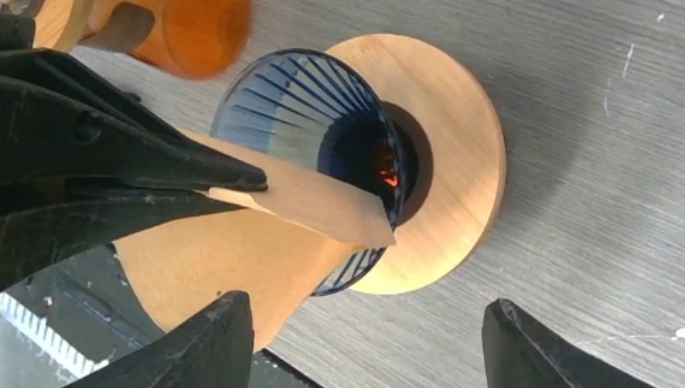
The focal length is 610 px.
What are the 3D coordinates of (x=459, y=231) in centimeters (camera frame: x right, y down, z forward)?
(5.1, 1.7, 26.6)

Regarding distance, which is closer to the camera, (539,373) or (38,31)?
(539,373)

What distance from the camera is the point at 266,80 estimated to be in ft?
0.828

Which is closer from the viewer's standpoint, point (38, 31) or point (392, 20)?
point (38, 31)

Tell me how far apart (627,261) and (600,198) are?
0.036m

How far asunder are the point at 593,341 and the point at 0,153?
0.304 meters

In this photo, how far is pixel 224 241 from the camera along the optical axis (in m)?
0.220

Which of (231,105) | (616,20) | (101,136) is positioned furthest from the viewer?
(616,20)

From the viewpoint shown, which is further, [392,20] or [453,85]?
[392,20]

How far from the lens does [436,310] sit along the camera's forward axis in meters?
0.375

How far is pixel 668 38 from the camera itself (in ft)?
0.997

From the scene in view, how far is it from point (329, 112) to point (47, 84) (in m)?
0.124

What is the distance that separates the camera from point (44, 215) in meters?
0.146

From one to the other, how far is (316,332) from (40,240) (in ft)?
0.953

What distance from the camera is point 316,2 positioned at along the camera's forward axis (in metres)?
0.408

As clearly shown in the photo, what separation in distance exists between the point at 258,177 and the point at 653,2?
0.754 ft

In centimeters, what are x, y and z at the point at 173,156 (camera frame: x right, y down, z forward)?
(-4.8, -1.0, 17.7)

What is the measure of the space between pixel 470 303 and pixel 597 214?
9.1 centimetres

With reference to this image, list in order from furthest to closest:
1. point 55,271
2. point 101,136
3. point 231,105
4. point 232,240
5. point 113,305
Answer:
point 55,271 → point 113,305 → point 231,105 → point 232,240 → point 101,136

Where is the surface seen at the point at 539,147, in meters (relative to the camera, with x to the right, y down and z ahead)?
(0.111, -0.026, 0.339)

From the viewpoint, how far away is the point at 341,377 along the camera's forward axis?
41.2cm

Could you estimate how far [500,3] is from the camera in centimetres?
34.7

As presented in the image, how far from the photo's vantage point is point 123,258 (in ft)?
0.802
